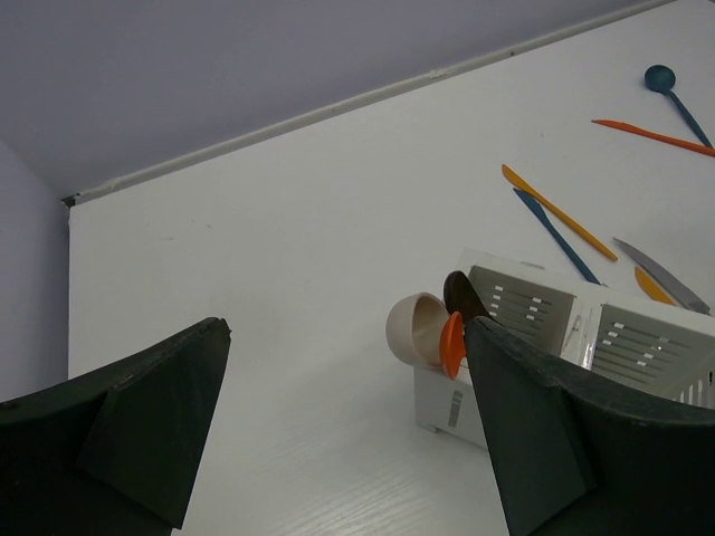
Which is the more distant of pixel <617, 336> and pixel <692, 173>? Pixel <692, 173>.
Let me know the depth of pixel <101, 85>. ~57.1 cm.
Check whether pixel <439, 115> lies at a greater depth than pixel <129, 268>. Yes.
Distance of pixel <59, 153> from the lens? ~61.3 cm.
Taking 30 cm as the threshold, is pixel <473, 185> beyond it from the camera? Yes.
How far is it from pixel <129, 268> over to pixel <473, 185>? ~44.2 cm.
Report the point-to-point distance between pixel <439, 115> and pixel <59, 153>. ~54.9 cm.
